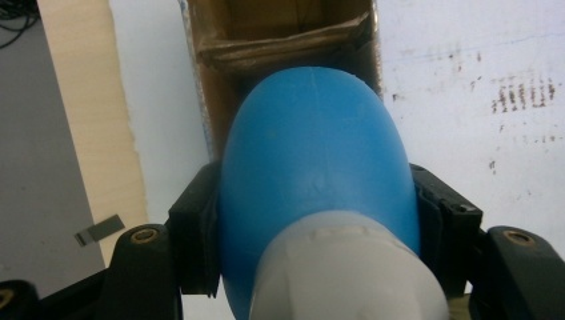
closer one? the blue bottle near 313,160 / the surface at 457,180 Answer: The blue bottle near 313,160
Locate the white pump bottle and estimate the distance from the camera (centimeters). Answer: Can't see any white pump bottle
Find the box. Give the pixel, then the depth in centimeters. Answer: 280,40, 16.2 cm
